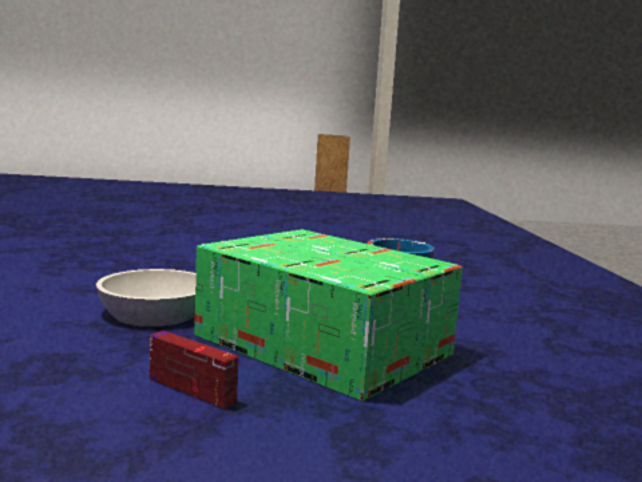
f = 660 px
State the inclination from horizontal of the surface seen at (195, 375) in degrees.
90 deg
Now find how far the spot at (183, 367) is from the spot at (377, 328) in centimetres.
10.2 centimetres
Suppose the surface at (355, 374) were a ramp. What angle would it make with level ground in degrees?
90 deg
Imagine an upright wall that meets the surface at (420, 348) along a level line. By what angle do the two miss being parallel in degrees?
0 deg
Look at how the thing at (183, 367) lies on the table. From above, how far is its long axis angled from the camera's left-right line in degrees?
36 deg
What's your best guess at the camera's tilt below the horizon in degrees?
12 deg
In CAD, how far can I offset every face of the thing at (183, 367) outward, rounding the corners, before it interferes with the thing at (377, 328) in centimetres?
4.7 centimetres
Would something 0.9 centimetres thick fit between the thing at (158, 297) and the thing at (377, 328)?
yes
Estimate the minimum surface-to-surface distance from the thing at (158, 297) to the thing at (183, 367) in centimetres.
7.0 centimetres
